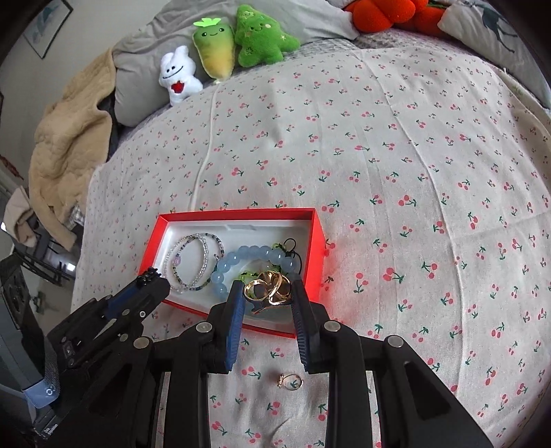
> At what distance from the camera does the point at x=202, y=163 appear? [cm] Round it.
32 cm
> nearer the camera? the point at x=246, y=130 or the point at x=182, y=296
the point at x=182, y=296
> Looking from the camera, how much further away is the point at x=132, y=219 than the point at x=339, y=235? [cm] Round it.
15 cm
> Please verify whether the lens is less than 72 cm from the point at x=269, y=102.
yes
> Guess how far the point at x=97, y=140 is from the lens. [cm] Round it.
61 cm
